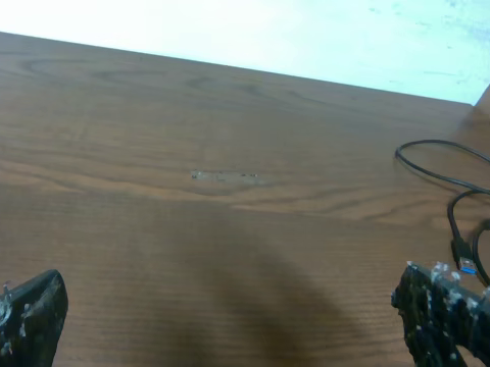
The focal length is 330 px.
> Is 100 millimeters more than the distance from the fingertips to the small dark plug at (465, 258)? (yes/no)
no
